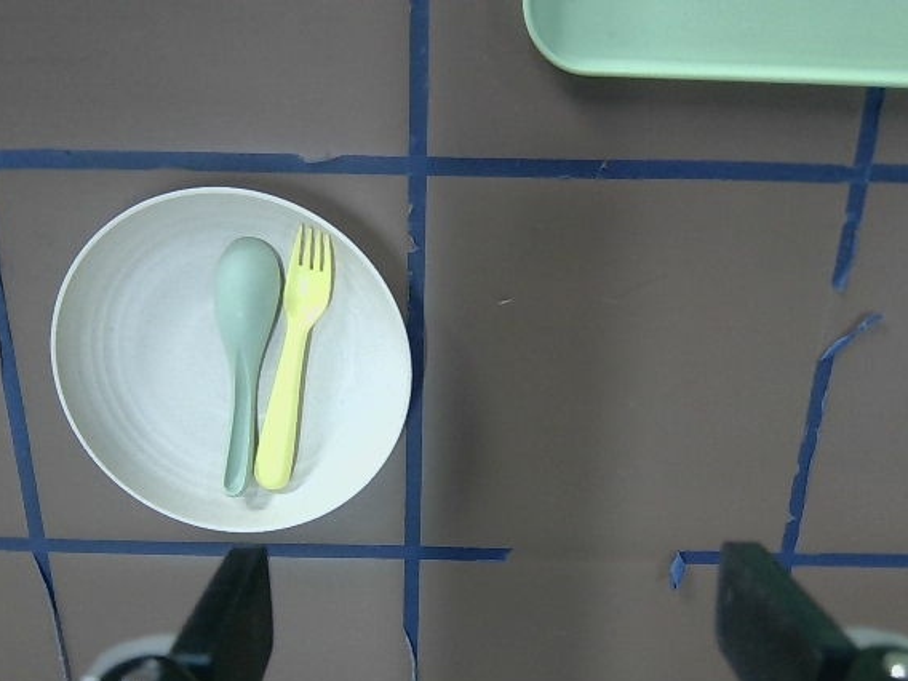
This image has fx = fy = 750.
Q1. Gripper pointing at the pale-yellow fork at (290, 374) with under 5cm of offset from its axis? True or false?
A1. False

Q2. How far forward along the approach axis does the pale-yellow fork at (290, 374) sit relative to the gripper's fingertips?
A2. 0.266m

